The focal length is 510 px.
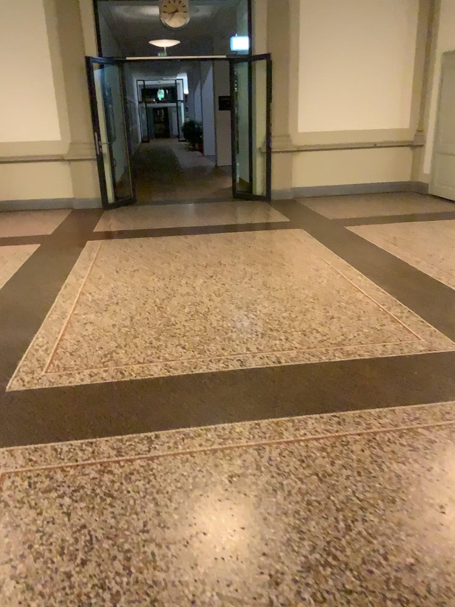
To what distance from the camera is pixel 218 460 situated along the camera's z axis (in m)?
2.18

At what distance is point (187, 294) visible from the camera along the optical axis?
13.8 feet

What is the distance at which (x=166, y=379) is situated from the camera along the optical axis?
9.48ft

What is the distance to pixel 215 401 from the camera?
8.69 feet

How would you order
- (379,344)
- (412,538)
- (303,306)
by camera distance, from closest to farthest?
(412,538)
(379,344)
(303,306)

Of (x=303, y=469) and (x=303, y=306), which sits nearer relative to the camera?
(x=303, y=469)

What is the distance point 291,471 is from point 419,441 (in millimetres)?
626

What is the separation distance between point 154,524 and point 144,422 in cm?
67

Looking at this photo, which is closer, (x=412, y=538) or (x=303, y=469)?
(x=412, y=538)

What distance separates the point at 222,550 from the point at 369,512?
0.57 meters

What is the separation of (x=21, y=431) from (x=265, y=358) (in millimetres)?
1420

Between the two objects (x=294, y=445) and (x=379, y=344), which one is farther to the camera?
(x=379, y=344)

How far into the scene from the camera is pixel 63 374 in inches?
116

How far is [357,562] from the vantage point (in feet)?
5.50

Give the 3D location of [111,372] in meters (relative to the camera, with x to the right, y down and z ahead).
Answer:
(-0.68, 0.44, 2.98)

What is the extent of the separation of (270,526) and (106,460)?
79 cm

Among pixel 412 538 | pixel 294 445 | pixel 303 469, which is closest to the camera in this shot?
pixel 412 538

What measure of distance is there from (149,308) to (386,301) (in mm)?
1839

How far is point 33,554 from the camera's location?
1.74 meters

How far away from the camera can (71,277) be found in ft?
15.4

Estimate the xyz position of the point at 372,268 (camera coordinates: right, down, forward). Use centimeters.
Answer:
(136, -27, 472)

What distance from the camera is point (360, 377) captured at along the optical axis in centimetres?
283

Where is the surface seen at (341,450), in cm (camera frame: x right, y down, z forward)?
(51, 68, 223)
